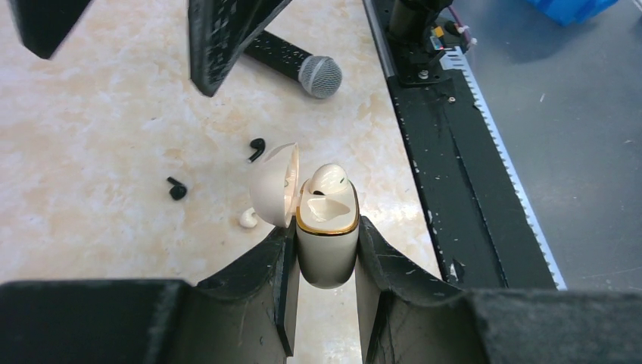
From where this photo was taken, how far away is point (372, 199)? 14.7 inches
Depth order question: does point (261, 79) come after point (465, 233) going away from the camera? Yes
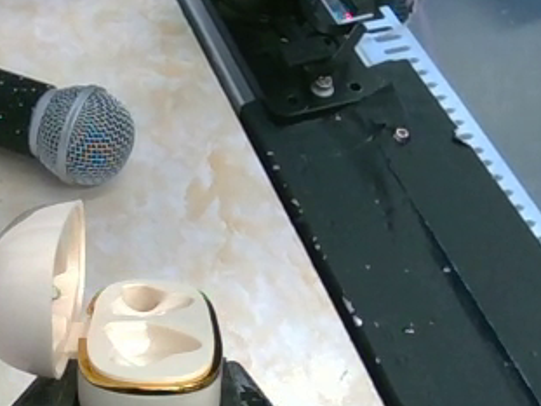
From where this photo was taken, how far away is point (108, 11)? 19.2 inches
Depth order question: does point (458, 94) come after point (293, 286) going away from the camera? Yes
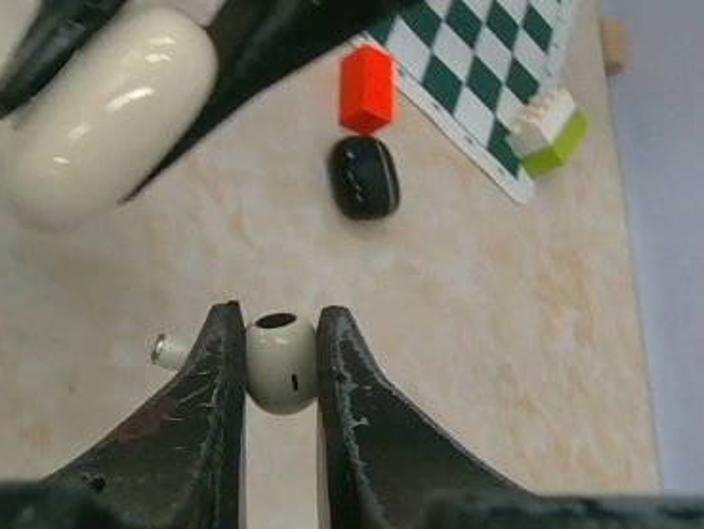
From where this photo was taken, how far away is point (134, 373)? 15.3 inches
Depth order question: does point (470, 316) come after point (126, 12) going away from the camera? Yes
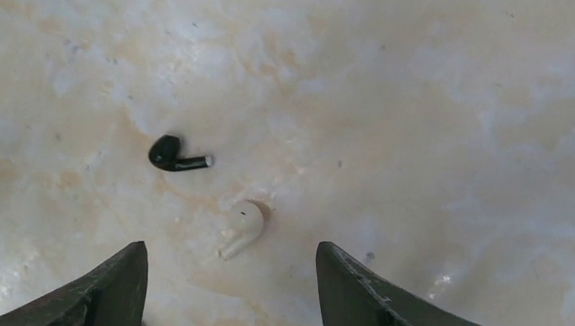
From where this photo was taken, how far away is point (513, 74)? 7.2 inches
